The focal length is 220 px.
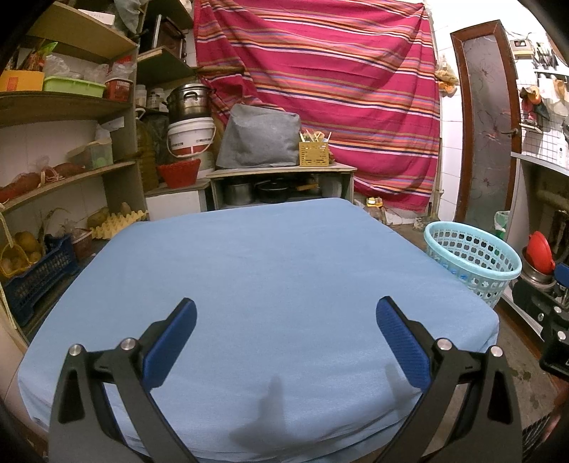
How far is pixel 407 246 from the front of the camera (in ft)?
1.26

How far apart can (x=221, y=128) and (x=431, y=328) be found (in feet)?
4.77

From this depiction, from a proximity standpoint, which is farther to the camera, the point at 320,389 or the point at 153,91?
the point at 153,91

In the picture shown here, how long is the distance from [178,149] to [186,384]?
4.179 ft

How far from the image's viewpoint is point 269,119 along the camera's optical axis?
105.9 centimetres

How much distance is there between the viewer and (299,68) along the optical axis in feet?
3.79

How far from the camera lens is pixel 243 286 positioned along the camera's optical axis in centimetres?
31.0

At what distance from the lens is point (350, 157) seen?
4.691 ft

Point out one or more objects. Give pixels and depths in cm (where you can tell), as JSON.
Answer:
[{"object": "striped red cloth", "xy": [338, 89], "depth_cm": 123.0}, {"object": "blue cloth", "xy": [270, 270], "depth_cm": 34.5}, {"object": "door", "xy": [487, 120]}, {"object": "low cabinet", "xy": [280, 181], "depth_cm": 122.5}]

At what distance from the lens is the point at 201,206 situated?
103.2 centimetres

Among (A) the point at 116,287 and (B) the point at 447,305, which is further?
(A) the point at 116,287

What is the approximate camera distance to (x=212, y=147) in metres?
1.24

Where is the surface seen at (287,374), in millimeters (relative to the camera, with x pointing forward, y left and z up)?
(178, -2, -134)

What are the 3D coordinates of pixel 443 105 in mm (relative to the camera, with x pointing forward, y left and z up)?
(1325, -1429, 1152)

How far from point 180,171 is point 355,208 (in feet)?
2.78

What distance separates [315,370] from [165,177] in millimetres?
1105

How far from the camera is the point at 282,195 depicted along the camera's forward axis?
119.7 cm

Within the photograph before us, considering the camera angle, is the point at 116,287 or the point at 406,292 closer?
the point at 406,292
